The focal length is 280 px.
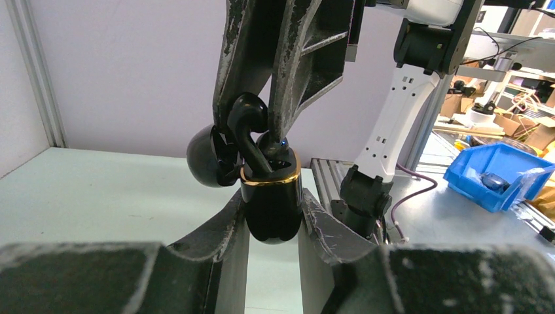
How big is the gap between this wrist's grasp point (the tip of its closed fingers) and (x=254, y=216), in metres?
0.05

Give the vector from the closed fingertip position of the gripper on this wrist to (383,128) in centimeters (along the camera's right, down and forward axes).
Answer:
(17.6, -6.7, 32.3)

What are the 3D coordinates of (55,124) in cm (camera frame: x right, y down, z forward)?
(-60.4, -8.8, 75.3)

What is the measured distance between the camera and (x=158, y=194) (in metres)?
0.62

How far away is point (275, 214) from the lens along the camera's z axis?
99 millimetres

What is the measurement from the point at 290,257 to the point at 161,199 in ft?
1.01

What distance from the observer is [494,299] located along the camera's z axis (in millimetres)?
30

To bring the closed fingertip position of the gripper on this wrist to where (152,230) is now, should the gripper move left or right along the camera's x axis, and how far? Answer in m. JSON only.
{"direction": "left", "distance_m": 0.235}

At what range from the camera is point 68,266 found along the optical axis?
0.03 m

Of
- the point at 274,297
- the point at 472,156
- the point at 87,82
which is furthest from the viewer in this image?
the point at 472,156

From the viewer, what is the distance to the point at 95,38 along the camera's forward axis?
26.71 inches

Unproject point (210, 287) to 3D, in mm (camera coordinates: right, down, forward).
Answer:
(-13, 25, 54)

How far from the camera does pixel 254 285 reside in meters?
0.45

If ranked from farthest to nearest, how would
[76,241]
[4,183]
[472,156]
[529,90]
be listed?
[529,90] > [472,156] > [4,183] > [76,241]

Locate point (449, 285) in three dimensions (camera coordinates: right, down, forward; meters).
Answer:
(0.019, 0.014, 0.031)

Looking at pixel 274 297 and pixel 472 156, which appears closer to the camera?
pixel 274 297

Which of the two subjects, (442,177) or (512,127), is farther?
(512,127)

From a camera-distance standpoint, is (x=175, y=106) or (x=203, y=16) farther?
(x=175, y=106)

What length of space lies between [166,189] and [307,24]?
61.0 centimetres

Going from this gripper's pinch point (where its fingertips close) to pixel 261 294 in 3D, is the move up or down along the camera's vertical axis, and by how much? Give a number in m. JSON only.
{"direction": "down", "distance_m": 0.194}

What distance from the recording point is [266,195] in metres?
0.10

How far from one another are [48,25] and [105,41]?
0.13 m

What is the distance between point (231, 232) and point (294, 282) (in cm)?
42.0

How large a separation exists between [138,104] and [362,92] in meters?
0.60

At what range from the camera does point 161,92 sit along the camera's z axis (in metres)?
0.74

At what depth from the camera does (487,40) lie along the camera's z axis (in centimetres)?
78.5

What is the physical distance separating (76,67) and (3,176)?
301 millimetres
